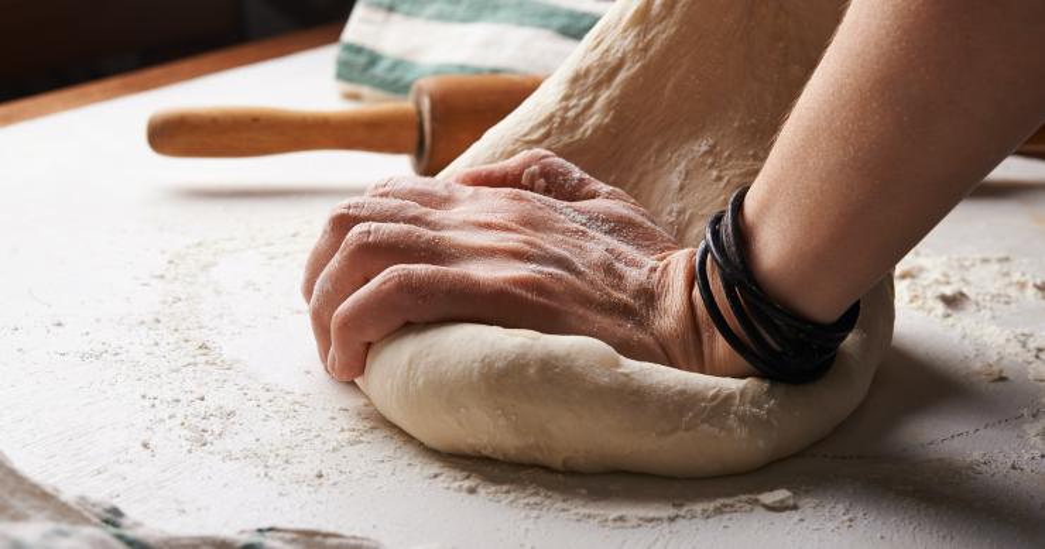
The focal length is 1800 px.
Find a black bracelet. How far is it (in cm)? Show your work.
Pixel: (760, 314)
Edge pixels: (705, 232), (818, 377)
Size in pixels = sqrt((818 - 705)**2 + (377 - 232)**2) = 184 px
True size ~ 6.2 cm
Distance from the camera = focal length * true size / size in pixels = 1800 * 6.2 / 184 = 60.7 cm
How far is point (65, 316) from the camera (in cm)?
71.7
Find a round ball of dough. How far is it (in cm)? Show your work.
Pixel: (607, 398)
Edge pixels: (357, 381), (857, 402)
Size in pixels = sqrt((857 - 357)**2 + (402 - 381)**2) = 500 px
True size ~ 16.6 cm
Distance from the camera = focal length * true size / size in pixels = 1800 * 16.6 / 500 = 59.8 cm
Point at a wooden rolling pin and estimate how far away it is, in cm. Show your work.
Pixel: (352, 129)
Edge pixels: (148, 140), (538, 83)
Size in pixels = sqrt((538 - 148)**2 + (140 - 83)**2) = 394 px
True size ~ 20.1 cm
Distance from the camera = focal length * true size / size in pixels = 1800 * 20.1 / 394 = 91.8 cm
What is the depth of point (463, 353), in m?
0.591
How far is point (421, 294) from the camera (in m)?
0.607
